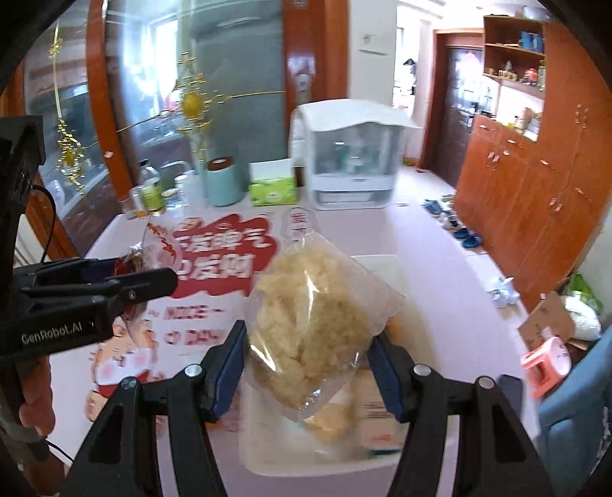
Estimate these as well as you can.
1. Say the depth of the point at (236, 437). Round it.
0.25 metres.
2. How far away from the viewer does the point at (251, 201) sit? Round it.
0.68 metres.
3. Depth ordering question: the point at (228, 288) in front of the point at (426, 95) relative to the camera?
Yes.
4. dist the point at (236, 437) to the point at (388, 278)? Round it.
0.36 metres.
